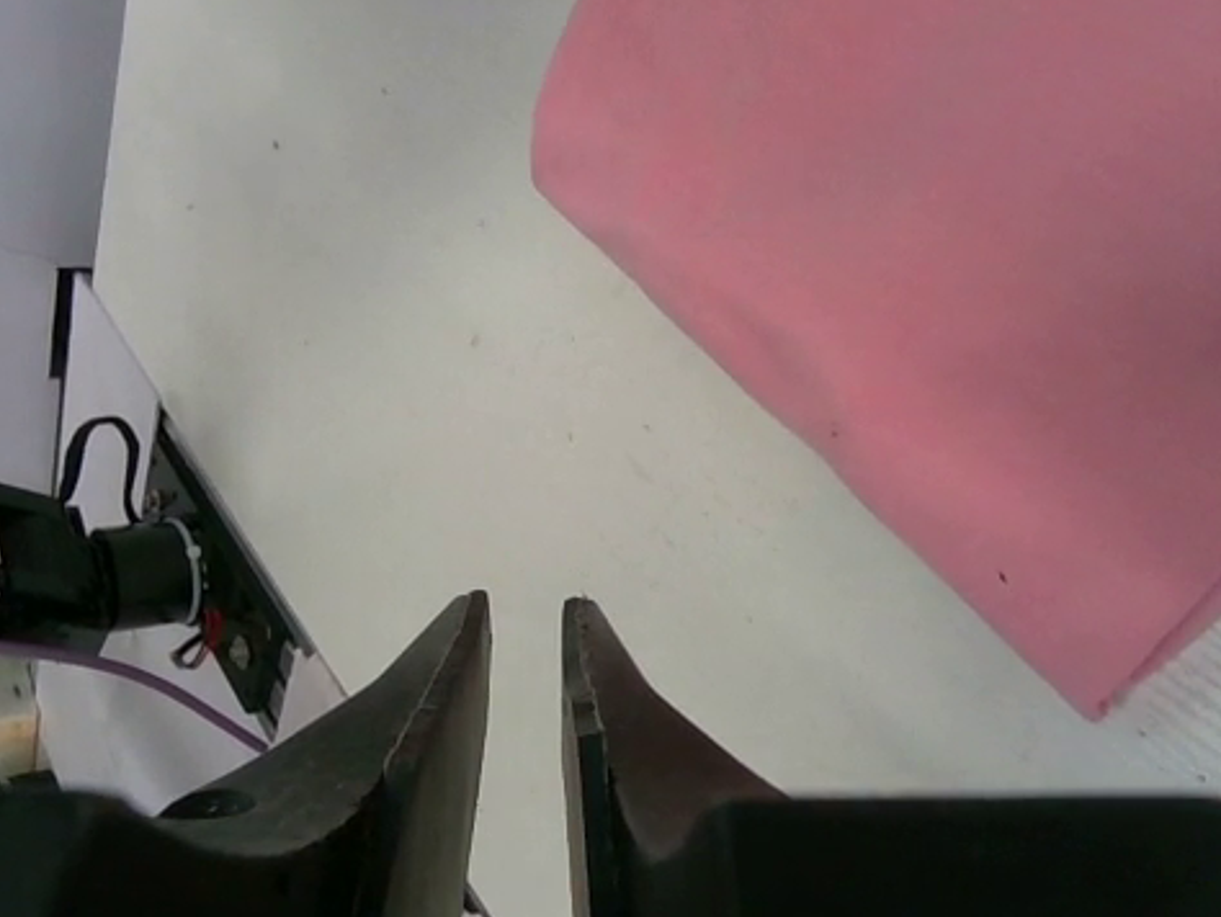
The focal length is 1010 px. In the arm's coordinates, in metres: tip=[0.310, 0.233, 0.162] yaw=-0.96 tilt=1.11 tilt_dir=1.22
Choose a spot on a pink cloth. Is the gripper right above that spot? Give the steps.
Pink cloth: pixel (998, 166)
Going straight down, the gripper lands at: (981, 555)
Gap right in the image ~ 0.000 m
Gap up in the image ~ 0.091 m
Image right, in the arm's axes = (cos(yaw), sin(yaw)) = (cos(-0.96), sin(-0.96)) = (0.574, -0.819)
Image up, in the arm's axes = (-sin(yaw), cos(yaw)) = (0.819, 0.574)
Move = gap right * image right + gap up * image up = 0.000 * (0.574, -0.819) + 0.091 * (0.819, 0.574) = (0.075, 0.052) m
New position = tip + move = (0.310, 0.233) + (0.075, 0.052) = (0.385, 0.285) m
Length of the move = sqrt(0.075**2 + 0.052**2) = 0.091 m
Lined up (within 0.02 m)? 0.091 >= 0.02, so no
